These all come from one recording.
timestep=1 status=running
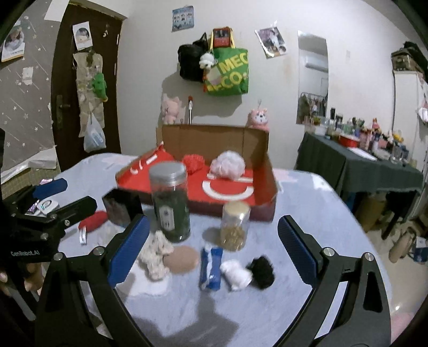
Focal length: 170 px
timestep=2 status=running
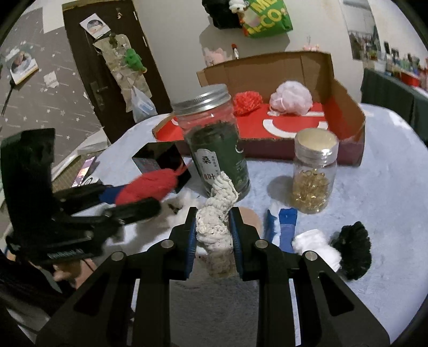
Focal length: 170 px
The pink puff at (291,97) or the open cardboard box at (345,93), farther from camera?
the pink puff
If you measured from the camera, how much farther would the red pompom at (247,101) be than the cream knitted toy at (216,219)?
around 9.7 inches
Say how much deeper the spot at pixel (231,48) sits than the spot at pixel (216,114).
around 35.2 inches
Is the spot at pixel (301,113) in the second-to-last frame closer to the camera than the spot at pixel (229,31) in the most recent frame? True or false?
false
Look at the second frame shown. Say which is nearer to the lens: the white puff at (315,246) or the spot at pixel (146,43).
the white puff at (315,246)
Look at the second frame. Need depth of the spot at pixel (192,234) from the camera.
around 3.4 inches
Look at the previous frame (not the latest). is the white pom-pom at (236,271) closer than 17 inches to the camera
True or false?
true
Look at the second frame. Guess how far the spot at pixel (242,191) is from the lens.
around 7.3 inches
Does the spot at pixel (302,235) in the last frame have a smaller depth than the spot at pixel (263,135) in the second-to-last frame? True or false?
true
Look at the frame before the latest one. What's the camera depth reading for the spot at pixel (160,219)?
around 9.3 inches
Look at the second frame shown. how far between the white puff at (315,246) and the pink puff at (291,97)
around 11.7 inches
